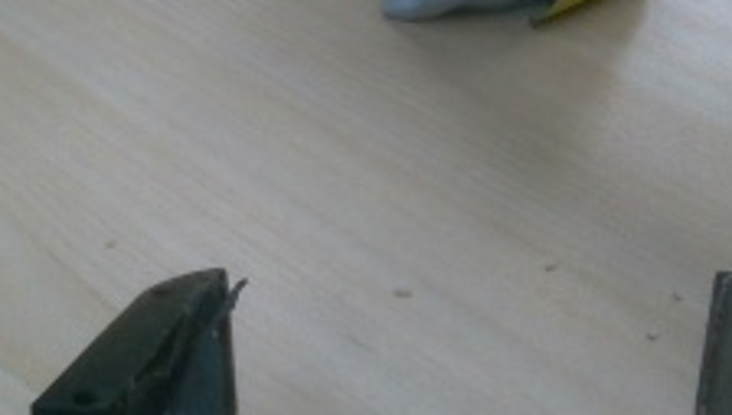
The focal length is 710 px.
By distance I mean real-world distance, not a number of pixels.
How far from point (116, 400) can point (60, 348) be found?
84 millimetres

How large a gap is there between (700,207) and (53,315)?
5.38 inches

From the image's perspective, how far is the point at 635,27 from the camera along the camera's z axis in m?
0.183

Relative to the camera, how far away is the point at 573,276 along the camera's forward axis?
14.3cm

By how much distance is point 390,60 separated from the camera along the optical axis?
17.8cm

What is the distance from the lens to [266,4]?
0.627ft

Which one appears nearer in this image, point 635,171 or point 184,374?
point 184,374

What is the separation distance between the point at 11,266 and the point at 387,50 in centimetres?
9.9

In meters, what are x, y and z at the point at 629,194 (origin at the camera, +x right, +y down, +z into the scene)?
(0.058, -0.003, 0.154)

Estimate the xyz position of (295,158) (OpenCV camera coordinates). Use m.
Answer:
(-0.015, -0.011, 0.162)

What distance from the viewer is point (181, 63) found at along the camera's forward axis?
7.08 inches

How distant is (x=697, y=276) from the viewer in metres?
0.142

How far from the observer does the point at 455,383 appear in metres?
0.131

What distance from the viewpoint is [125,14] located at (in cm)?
19.0

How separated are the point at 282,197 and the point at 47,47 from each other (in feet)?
0.254

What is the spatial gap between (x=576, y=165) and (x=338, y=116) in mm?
56

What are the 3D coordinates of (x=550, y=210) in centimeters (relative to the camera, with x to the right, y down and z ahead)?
(4.0, 0.1, 15.2)

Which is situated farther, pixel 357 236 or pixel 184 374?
pixel 357 236

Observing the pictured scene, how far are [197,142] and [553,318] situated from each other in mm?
88

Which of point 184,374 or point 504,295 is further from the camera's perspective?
point 504,295

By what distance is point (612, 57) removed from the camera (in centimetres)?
17.7
